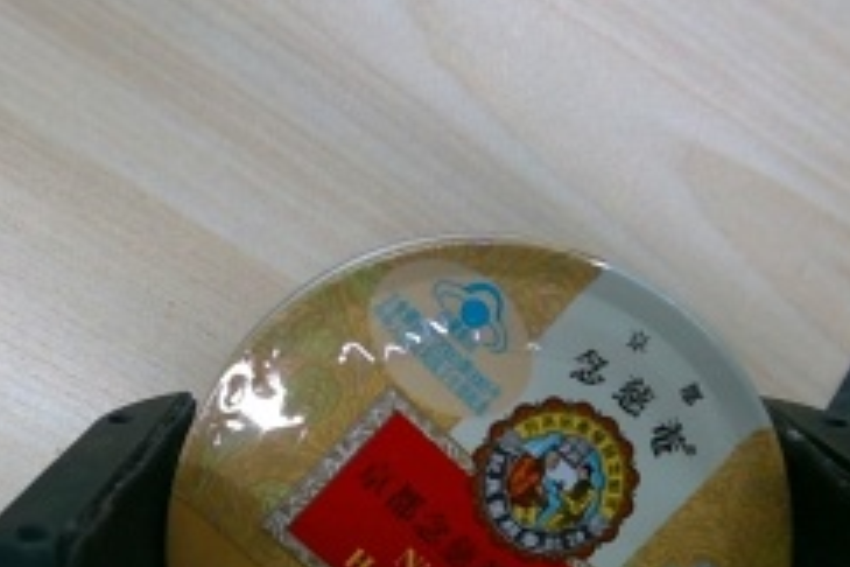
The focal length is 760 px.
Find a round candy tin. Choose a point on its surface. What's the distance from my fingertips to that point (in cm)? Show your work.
Where the fingertips would meet: pixel (461, 439), depth: about 11.2 cm
Round candy tin: pixel (480, 502), depth: about 7.1 cm
Ahead = object depth - fingertip depth = 7.1 - 11.2 = -4.1 cm
Right of the fingertips: about -0.1 cm
Down from the fingertips: about 0.3 cm
Total distance = sqrt(ahead^2 + right^2 + down^2) = sqrt((-4.1)^2 + (-0.1)^2 + 0.3^2) = 4.1 cm
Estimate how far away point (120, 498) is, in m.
0.071
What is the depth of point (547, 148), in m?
0.157
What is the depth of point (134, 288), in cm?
15.1
